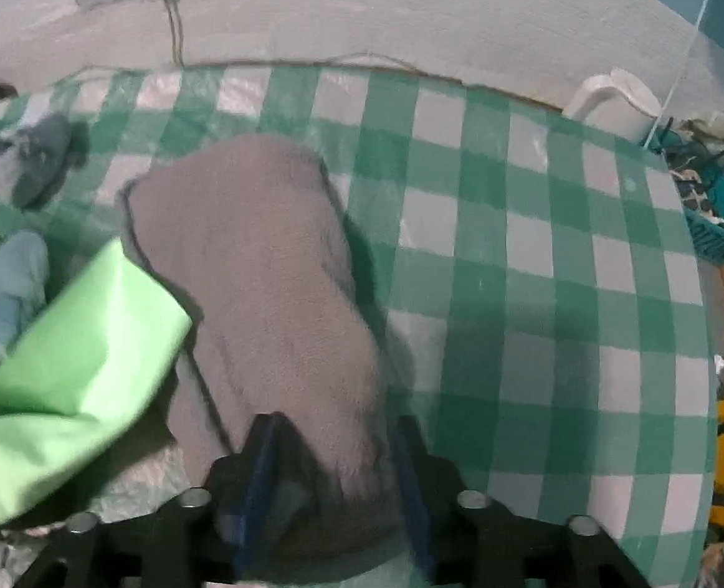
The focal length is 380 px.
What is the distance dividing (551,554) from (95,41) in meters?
1.051

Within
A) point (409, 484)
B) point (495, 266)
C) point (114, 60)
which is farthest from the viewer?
point (114, 60)

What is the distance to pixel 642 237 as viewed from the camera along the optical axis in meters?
0.205

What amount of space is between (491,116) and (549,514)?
0.750 feet

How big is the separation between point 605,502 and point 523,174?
19.3cm

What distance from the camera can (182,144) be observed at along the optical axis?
19.9 cm

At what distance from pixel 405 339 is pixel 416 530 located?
0.361 feet

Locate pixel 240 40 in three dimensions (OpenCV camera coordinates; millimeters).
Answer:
(-239, -540, 653)

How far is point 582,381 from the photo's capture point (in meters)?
0.177

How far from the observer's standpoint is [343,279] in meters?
0.156

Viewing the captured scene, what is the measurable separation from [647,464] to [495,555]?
0.578ft

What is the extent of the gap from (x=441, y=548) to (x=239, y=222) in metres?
0.146

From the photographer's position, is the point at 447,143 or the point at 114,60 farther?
the point at 114,60

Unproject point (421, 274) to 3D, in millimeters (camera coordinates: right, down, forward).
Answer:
(30, -10, 192)

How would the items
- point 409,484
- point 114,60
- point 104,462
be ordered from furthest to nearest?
point 114,60, point 104,462, point 409,484

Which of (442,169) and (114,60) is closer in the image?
(442,169)

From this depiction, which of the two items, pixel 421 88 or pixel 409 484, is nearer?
pixel 409 484

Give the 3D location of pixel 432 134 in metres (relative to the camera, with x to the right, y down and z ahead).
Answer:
(0.042, -0.095, 0.213)

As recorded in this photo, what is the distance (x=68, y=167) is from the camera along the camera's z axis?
189mm

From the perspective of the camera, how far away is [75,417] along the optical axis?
126 mm

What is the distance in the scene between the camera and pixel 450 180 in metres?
0.209

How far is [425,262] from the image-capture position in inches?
7.63

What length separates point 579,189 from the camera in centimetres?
21.5
